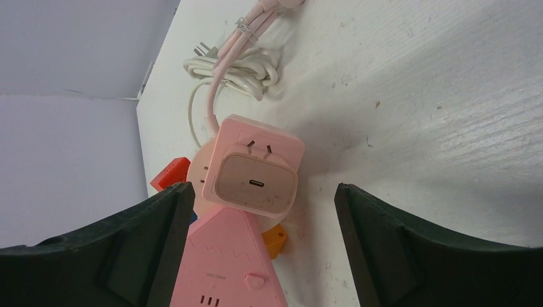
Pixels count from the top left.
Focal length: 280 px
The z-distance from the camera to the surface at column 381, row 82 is 8 inches.
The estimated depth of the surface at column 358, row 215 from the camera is 4 inches.
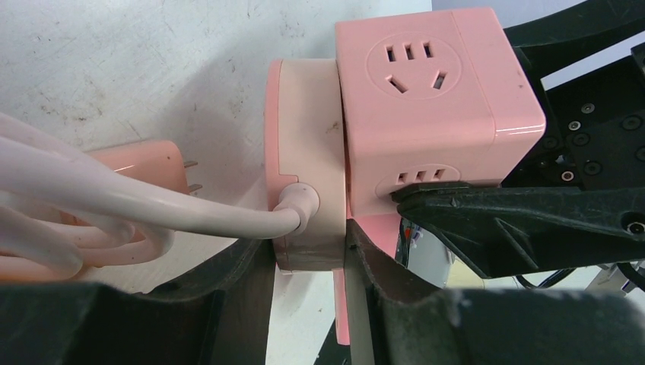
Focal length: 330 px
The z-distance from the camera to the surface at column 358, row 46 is 5 inches.
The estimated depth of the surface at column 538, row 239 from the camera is 6 inches.
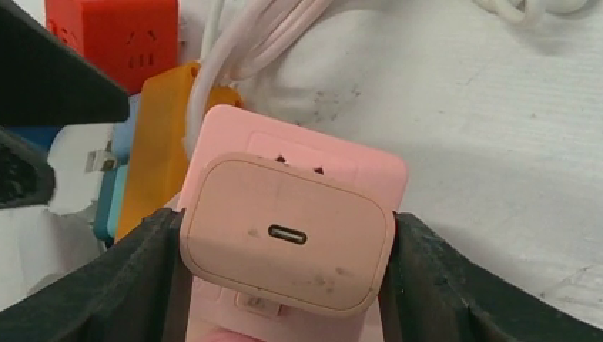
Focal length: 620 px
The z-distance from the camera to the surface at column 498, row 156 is 10 inches.
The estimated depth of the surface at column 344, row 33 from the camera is 13 inches.
